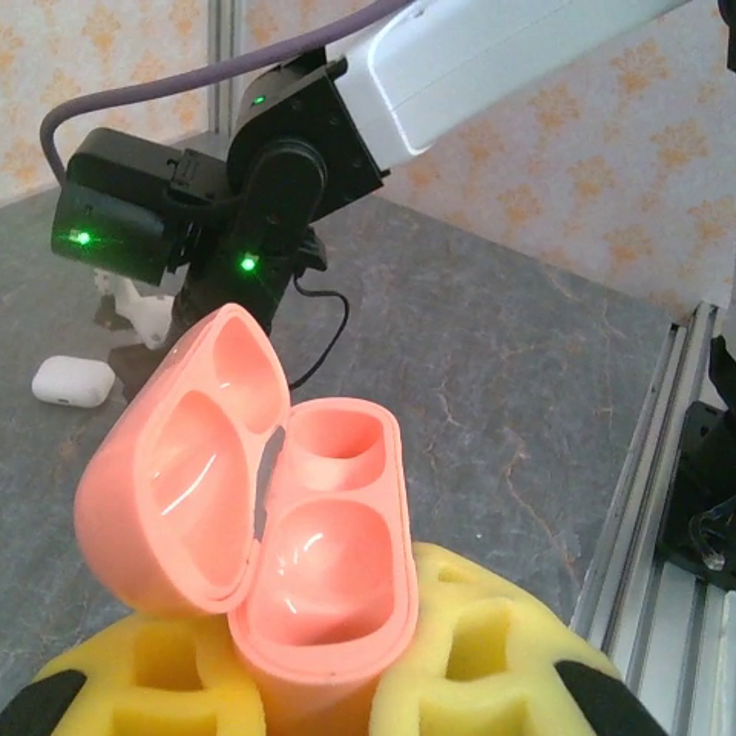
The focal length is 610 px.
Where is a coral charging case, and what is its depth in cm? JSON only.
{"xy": [318, 598], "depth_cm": 7.2}
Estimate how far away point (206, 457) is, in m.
0.076
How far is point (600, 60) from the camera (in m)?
0.652
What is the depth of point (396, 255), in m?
0.716
